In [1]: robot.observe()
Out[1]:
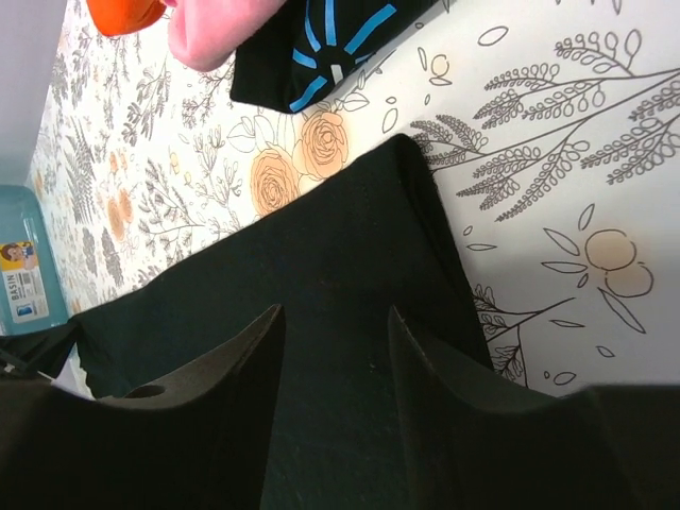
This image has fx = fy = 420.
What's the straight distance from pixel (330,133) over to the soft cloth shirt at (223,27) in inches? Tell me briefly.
About 2.0 inches apart.
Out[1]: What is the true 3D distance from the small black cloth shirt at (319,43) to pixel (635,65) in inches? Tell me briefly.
Around 3.2 inches.
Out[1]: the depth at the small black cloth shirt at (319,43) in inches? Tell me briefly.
Somewhere near 4.9 inches.
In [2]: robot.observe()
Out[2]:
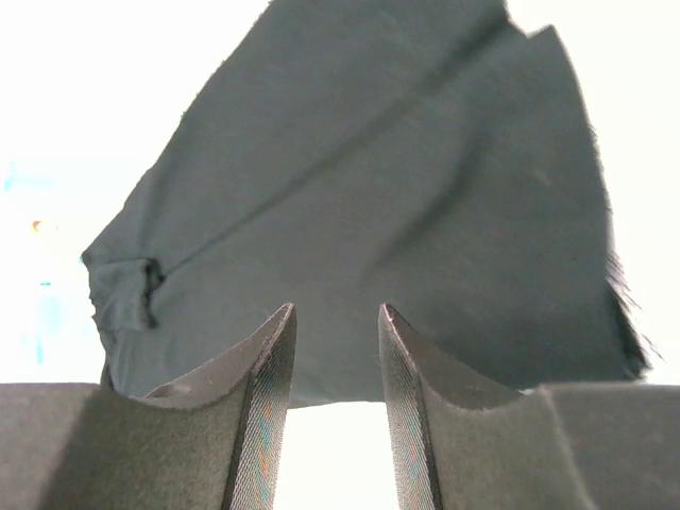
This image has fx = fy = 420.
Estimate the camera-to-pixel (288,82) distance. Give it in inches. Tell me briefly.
Roughly 9.7 inches from the viewpoint.
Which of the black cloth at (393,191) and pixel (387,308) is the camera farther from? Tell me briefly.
I think the black cloth at (393,191).
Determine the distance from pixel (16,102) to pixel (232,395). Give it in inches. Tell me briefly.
~29.2 inches
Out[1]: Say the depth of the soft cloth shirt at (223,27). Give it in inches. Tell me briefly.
Roughly 4.8 inches from the viewpoint.
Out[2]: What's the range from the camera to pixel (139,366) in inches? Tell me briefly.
Maybe 19.5 inches.
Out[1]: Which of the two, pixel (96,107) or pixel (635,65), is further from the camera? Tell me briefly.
That would be pixel (96,107).
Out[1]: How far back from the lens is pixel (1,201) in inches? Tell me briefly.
25.5 inches, roughly.
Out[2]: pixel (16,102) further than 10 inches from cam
Yep.
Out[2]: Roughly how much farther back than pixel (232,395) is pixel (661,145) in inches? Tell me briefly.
Pixel (661,145) sits 2.0 inches further back.
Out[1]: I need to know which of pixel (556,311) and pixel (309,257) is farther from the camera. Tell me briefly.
It's pixel (309,257).
